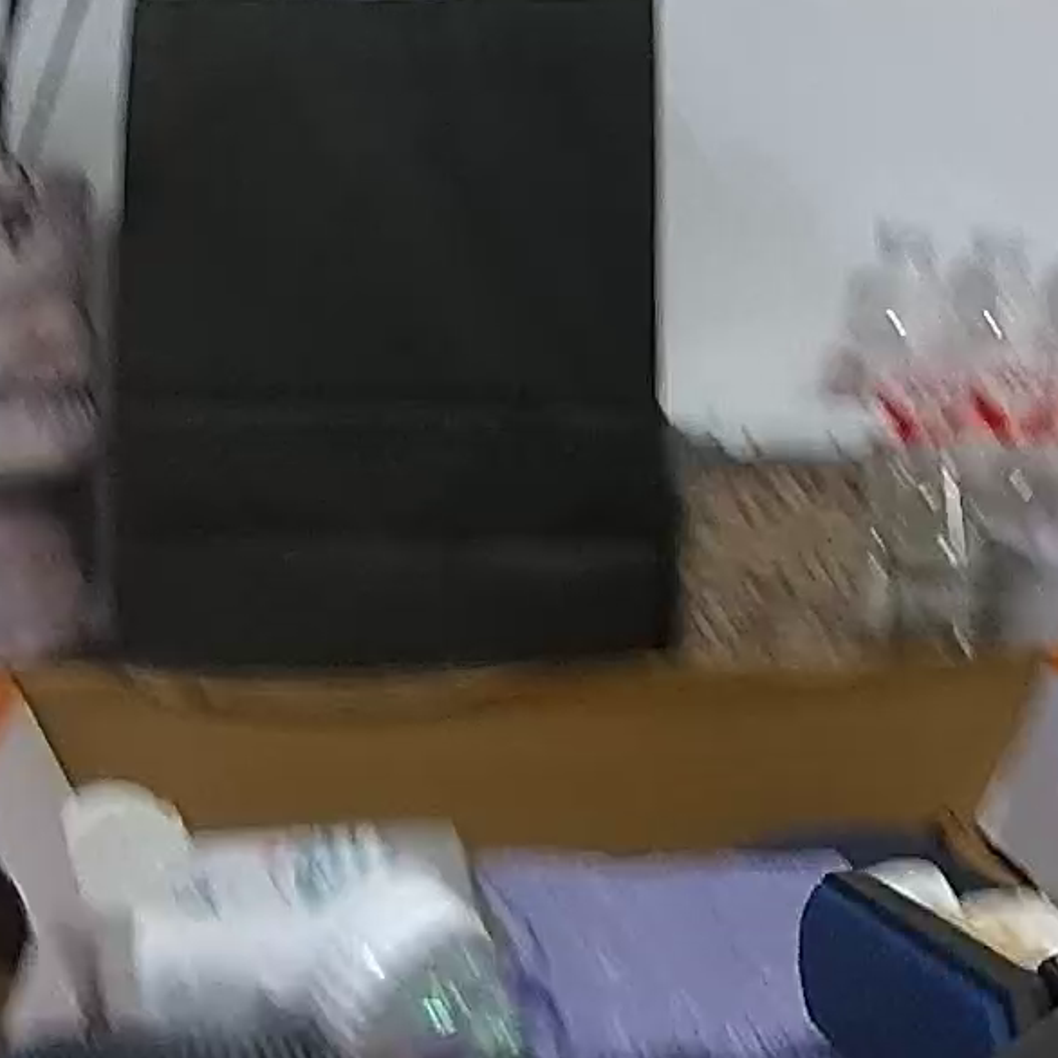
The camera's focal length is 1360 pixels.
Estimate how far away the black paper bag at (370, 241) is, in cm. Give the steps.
True size ≈ 24.5 cm
Endpoints: (119, 248), (657, 234)
Apparent size = √((657 − 119)² + (248 − 234)²) = 538 px
Depth = focal length × true size ÷ apparent size = 1360 × 24.5 ÷ 538 = 61.9 cm
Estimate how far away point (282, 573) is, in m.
0.620
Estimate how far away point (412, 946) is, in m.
0.242
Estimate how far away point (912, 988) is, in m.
0.112
